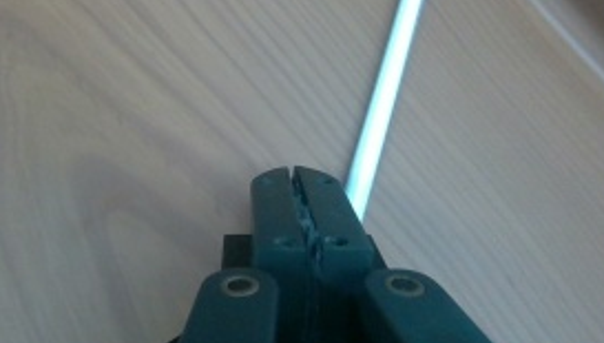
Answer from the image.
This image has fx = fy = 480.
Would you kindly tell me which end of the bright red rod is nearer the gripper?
The rod isn't red but a pale bluish white, and its lower end is nearer the gripper.
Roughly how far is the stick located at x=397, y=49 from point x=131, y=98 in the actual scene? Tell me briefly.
Measured in 3D, the distance from the stick located at x=397, y=49 to point x=131, y=98 is 6.7 centimetres.
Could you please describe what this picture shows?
A dark gripper with its two jaws close together is above a wood-grain surface, with a thin, pale, rod-like object lying beside it.
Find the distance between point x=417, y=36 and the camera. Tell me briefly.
Looking through the camera, point x=417, y=36 is about 12.4 centimetres away.
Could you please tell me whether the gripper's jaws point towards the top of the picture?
Yes, they do.
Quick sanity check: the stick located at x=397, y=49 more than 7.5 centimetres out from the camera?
Yes
